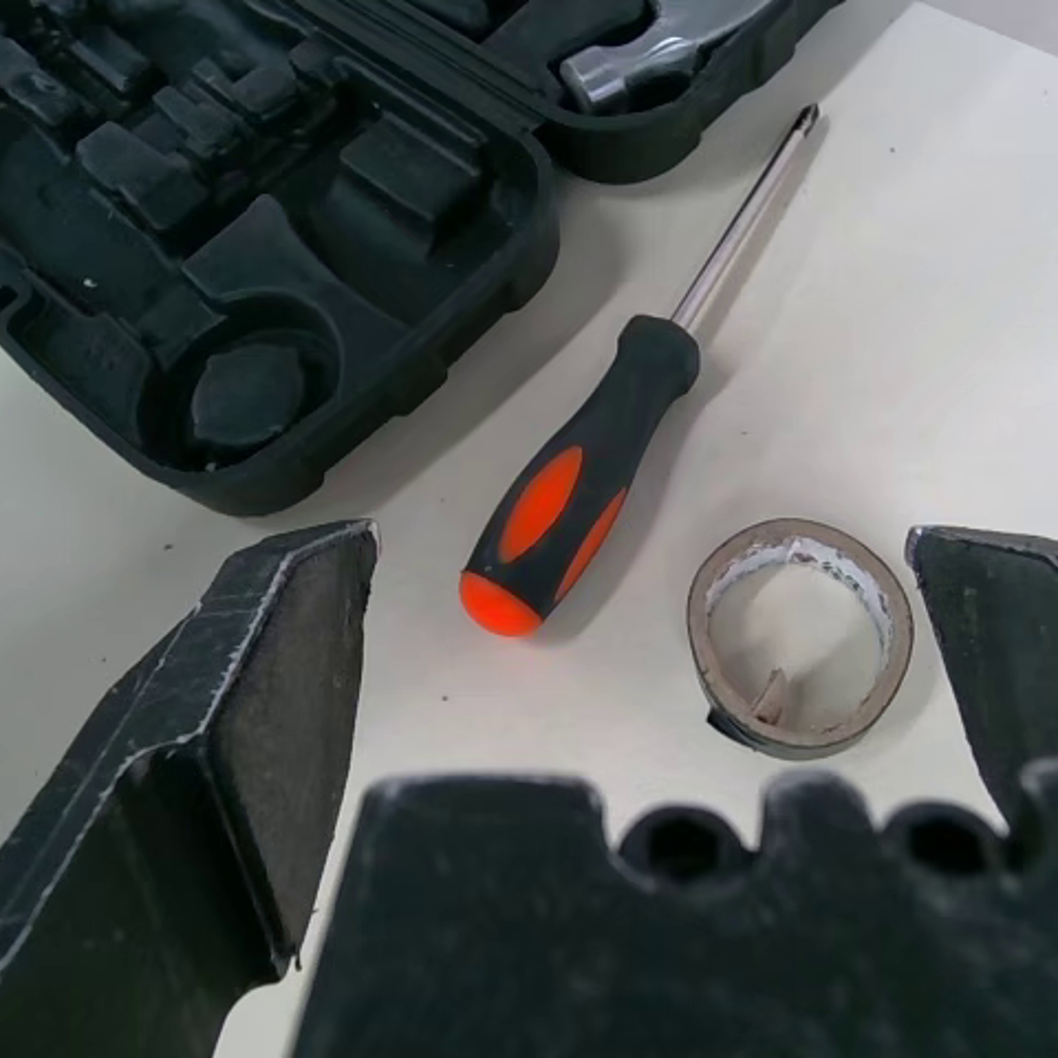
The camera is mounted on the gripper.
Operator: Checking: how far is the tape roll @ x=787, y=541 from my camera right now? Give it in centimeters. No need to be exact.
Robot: 19 cm
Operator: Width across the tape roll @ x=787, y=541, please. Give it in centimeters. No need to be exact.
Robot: 5 cm
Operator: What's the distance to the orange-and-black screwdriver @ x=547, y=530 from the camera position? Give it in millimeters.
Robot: 206 mm
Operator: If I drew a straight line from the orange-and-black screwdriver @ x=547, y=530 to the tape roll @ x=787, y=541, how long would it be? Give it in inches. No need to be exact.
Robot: 2 in
